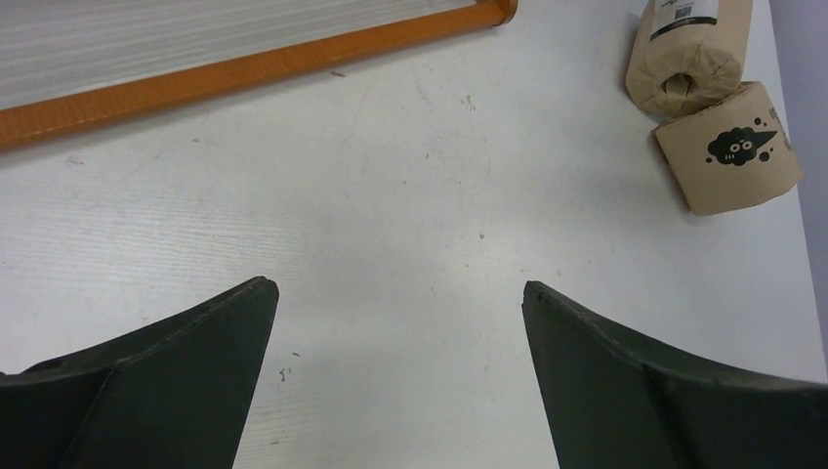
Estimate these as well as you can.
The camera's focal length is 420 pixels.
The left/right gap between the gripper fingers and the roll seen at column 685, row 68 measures 0.285 m right.
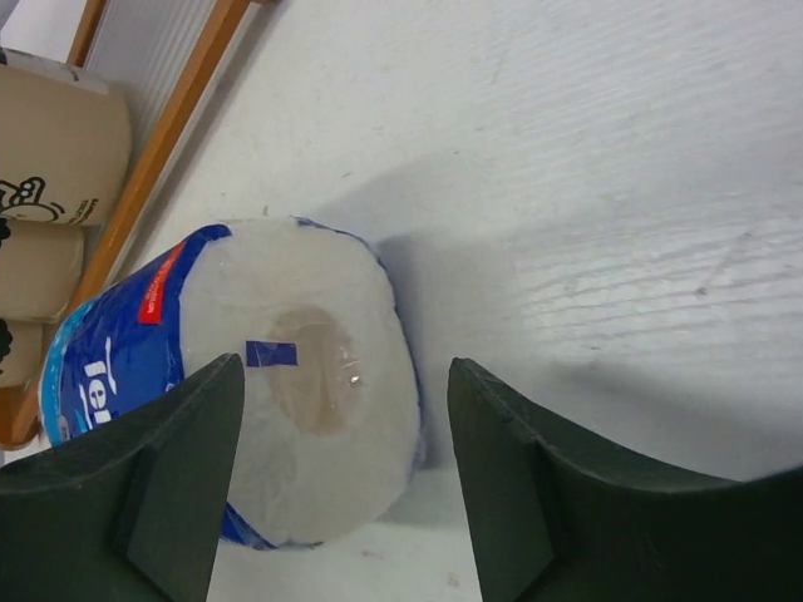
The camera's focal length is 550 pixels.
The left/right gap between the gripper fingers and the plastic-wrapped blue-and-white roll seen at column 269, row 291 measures 0.023 m left.
